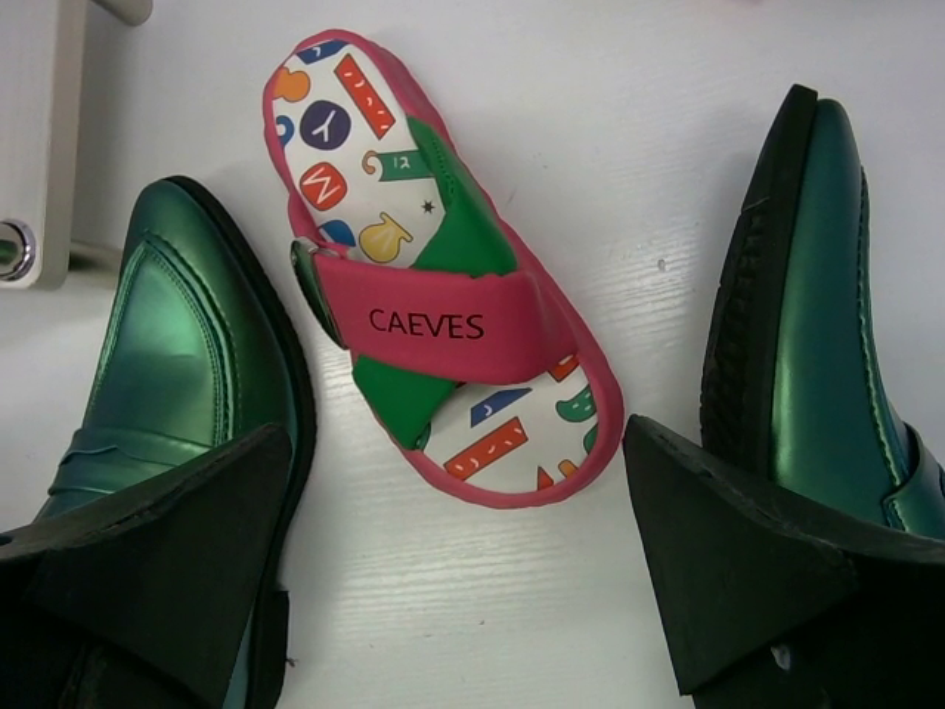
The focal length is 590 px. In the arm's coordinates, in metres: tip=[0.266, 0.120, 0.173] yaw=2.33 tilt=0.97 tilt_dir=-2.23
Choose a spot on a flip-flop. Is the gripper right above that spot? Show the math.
Flip-flop: pixel (483, 372)
Spot straight below the gripper: (523, 420)
Gap right in the image ~ -0.008 m
Gap up in the image ~ 0.020 m
Image right, in the arm's axes = (cos(yaw), sin(yaw)) = (cos(2.33), sin(2.33)) = (-0.688, 0.725)
Image up, in the arm's axes = (-sin(yaw), cos(yaw)) = (-0.725, -0.688)
Move = gap right * image right + gap up * image up = -0.008 * (-0.688, 0.725) + 0.020 * (-0.725, -0.688) = (-0.009, -0.020) m
Goal = tip + move = (0.266, 0.120) + (-0.009, -0.020) = (0.257, 0.100) m
Length of the move = sqrt((-0.009)**2 + (-0.020)**2) = 0.022 m
Lined up (within 0.02 m)? 0.022 >= 0.02, so no
